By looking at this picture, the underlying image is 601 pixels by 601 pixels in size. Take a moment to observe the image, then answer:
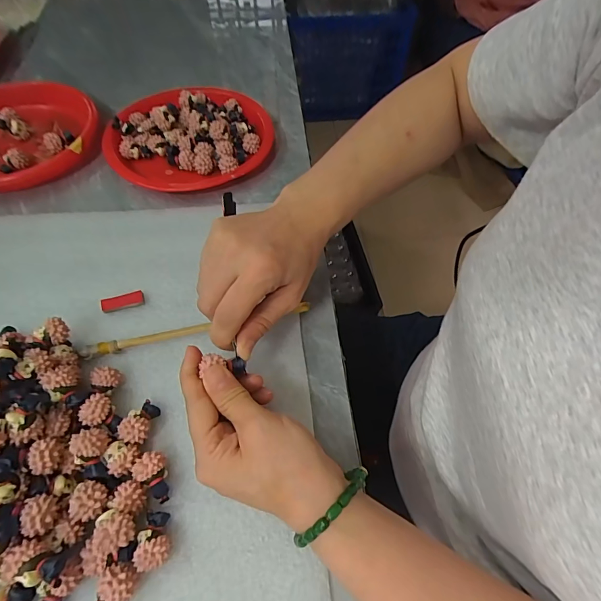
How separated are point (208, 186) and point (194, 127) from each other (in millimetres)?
81

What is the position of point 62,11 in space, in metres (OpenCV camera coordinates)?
(-0.400, -0.485, 0.639)

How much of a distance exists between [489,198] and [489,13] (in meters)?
0.818

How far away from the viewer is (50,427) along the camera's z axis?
240 millimetres

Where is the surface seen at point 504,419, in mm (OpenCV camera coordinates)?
(109, 64, 204)

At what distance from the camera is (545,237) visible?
199 mm

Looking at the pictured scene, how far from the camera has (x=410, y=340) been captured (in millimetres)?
465

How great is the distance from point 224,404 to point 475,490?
0.175 m

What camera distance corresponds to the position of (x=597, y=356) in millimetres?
171

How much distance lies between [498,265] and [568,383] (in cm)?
7.6

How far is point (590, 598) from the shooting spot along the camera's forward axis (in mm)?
153

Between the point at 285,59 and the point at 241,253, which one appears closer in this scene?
the point at 241,253

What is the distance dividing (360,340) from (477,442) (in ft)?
1.017

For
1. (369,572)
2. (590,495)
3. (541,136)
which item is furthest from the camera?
(541,136)

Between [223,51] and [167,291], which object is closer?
[167,291]

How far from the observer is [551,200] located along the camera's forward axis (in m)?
0.202

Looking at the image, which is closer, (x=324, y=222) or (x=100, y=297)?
(x=324, y=222)

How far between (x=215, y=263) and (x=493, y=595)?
0.780 feet

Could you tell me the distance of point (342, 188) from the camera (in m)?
0.285

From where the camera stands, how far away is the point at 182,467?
10.05 inches

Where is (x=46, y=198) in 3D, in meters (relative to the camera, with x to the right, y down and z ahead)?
(-0.264, -0.107, 0.396)

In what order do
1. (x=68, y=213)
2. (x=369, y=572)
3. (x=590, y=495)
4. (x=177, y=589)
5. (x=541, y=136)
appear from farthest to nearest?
(x=68, y=213) → (x=541, y=136) → (x=177, y=589) → (x=369, y=572) → (x=590, y=495)

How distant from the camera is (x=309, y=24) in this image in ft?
5.053
